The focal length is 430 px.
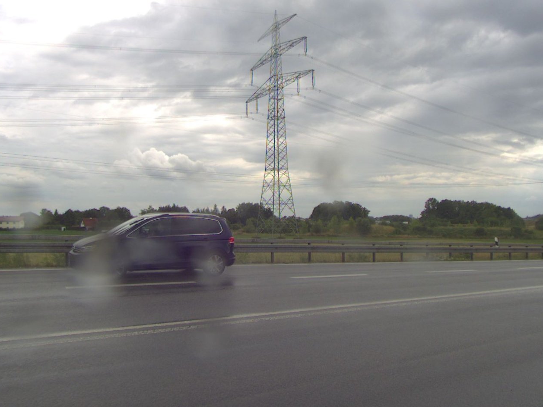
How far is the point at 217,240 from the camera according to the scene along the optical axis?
11.6m

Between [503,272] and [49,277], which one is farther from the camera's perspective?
[503,272]

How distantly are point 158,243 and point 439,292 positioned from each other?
655 cm

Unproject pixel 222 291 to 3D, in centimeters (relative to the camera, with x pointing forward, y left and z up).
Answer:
(862, 102, -174)

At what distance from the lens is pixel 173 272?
35.6 feet

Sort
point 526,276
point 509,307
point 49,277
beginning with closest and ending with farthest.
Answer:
point 509,307, point 49,277, point 526,276

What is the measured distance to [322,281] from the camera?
1059 cm

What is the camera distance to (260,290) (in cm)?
869

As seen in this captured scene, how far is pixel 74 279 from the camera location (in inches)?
356

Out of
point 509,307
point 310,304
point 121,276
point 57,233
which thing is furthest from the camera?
point 57,233

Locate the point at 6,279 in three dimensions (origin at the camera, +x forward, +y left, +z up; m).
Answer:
(8.53, 5.73, -1.57)

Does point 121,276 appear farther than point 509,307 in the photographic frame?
Yes

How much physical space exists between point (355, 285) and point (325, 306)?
295 cm

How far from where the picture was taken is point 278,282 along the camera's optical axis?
9.87 meters

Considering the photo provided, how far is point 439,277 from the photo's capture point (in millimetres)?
12419

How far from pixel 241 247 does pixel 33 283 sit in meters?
5.53

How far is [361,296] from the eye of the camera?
856 cm

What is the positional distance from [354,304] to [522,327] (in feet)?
7.87

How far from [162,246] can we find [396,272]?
707 cm

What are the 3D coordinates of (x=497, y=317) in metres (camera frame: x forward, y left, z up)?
(7.16, -3.55, -1.75)

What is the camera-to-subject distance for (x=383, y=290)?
379 inches

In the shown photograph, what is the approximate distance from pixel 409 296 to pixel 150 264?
600cm
